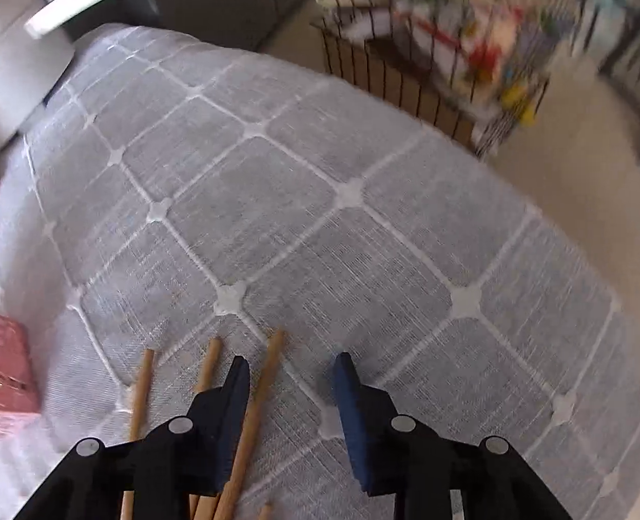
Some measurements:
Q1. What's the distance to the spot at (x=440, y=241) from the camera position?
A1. About 13 cm

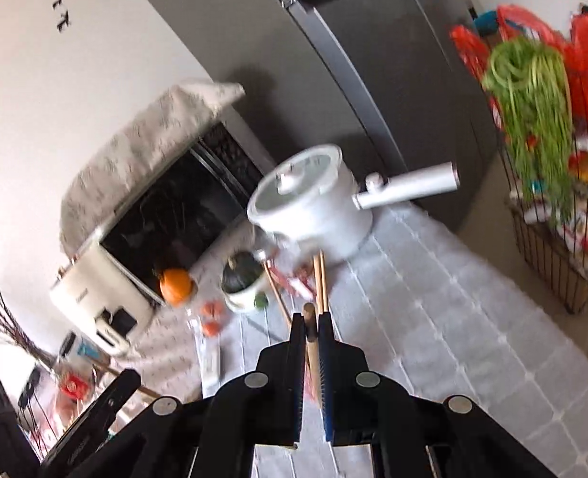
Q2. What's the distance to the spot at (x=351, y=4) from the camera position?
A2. About 49 cm

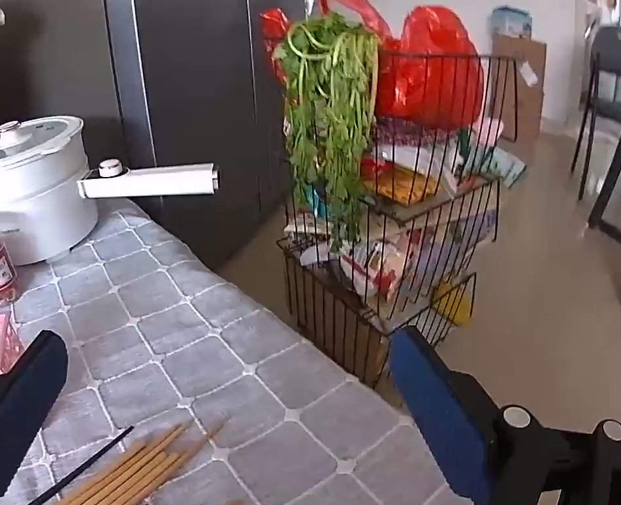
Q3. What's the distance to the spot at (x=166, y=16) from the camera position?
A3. About 61 cm

